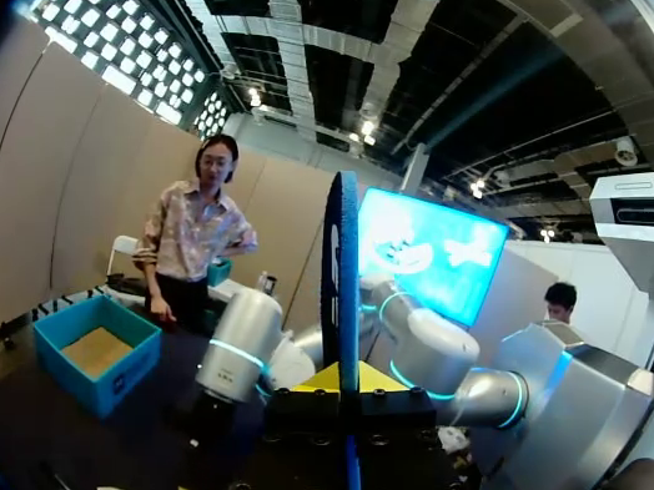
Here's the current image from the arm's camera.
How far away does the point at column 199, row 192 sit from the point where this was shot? 1.10 m.
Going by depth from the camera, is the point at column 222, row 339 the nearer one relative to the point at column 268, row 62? Yes.
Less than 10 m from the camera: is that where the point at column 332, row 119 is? Yes.
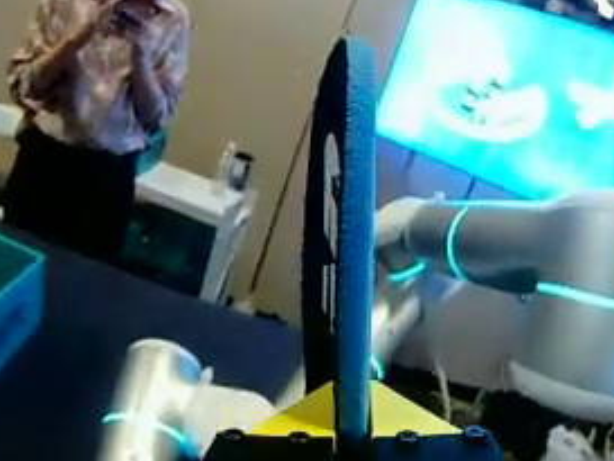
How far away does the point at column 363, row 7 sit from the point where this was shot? 2.03 m.
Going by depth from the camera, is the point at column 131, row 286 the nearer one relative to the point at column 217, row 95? Yes.
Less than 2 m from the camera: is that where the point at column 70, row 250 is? Yes.
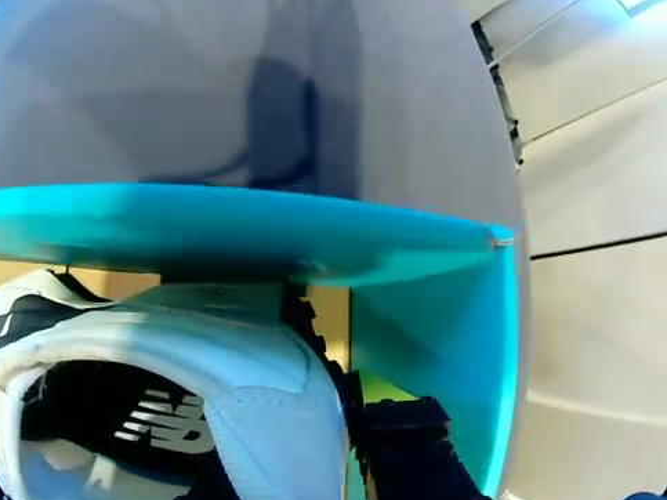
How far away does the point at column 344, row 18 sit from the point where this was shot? 0.27 m.
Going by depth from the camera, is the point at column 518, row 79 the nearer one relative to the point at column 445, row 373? No.
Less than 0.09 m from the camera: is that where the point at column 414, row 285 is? No.
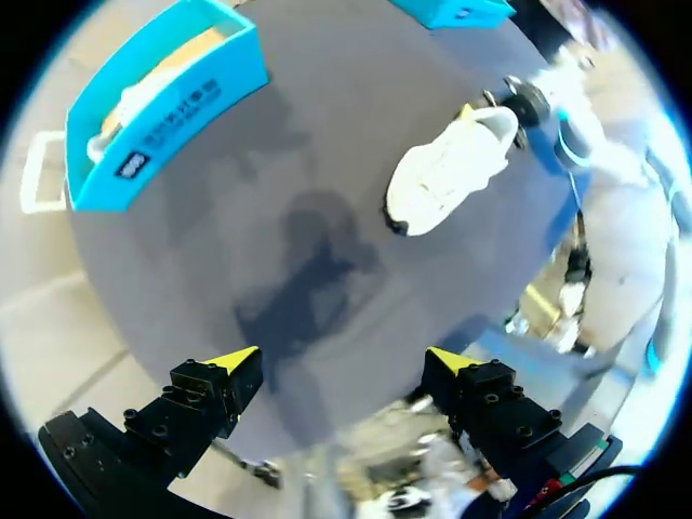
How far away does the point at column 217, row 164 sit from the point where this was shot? 0.30 m.
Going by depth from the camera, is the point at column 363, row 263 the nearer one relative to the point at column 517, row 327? Yes.
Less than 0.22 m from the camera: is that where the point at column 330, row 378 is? No.
